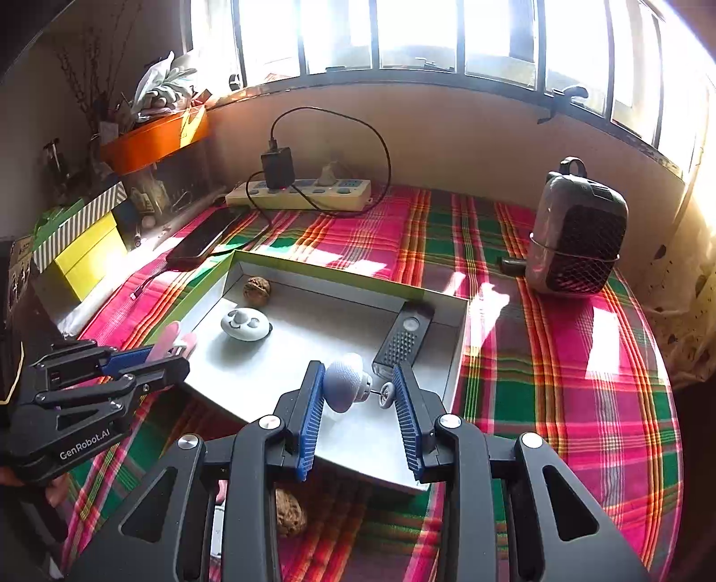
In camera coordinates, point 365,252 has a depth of 32.1 cm.
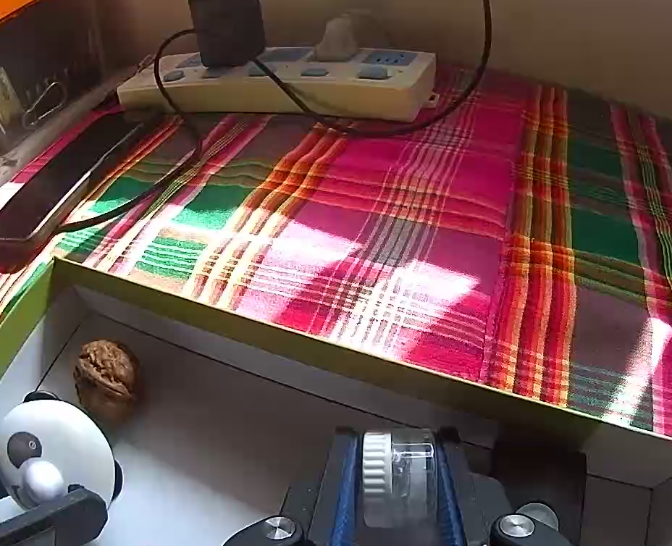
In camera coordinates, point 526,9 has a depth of 28.6 cm.
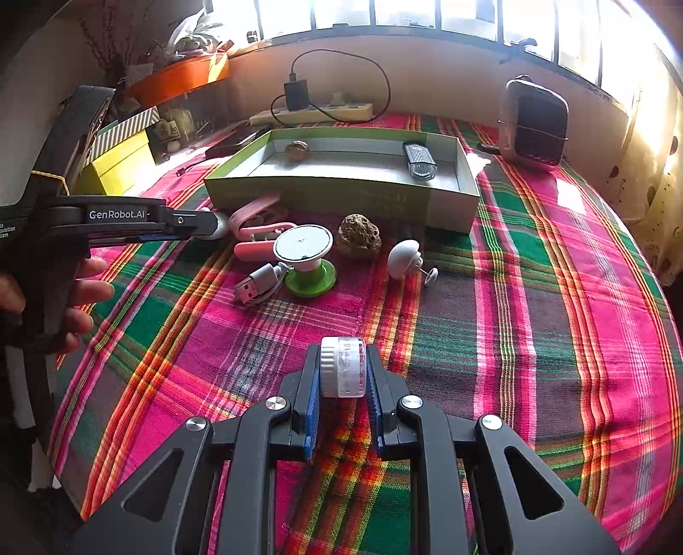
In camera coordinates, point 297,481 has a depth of 9.1 cm.
